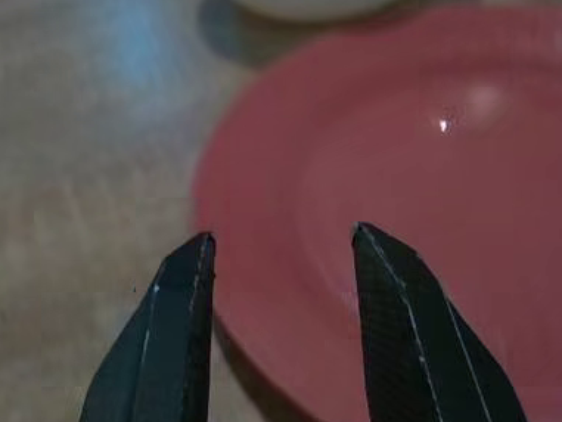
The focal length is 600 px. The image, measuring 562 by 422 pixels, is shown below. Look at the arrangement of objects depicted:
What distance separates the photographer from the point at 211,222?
20.9 centimetres

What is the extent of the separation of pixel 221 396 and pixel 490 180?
125mm

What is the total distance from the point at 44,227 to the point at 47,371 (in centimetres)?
7.0

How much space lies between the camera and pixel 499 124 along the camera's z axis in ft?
0.817

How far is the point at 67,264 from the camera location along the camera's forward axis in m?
0.233

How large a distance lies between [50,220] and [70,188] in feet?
0.065

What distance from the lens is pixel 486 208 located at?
0.220m

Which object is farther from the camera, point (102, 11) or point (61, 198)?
point (102, 11)

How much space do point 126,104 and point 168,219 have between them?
94mm

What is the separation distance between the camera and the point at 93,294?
0.221 m

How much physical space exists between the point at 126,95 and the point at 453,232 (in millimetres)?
185

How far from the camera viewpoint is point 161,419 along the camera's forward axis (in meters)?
0.066

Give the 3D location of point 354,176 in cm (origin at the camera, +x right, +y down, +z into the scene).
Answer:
(2.9, -1.4, 23.8)

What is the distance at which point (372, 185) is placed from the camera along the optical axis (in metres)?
0.234

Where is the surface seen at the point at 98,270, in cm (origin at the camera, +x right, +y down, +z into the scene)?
(-7.0, 2.3, 22.8)

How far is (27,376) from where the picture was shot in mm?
201

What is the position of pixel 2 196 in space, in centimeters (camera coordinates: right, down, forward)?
(-12.8, -0.6, 26.7)

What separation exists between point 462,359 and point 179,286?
3.9 centimetres

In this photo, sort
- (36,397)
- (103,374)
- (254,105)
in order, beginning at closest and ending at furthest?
(103,374) → (36,397) → (254,105)

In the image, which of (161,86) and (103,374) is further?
(161,86)

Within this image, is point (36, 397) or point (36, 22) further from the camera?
point (36, 22)

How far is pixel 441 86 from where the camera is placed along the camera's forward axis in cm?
26.9

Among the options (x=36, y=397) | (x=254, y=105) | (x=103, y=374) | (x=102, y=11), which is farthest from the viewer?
(x=102, y=11)
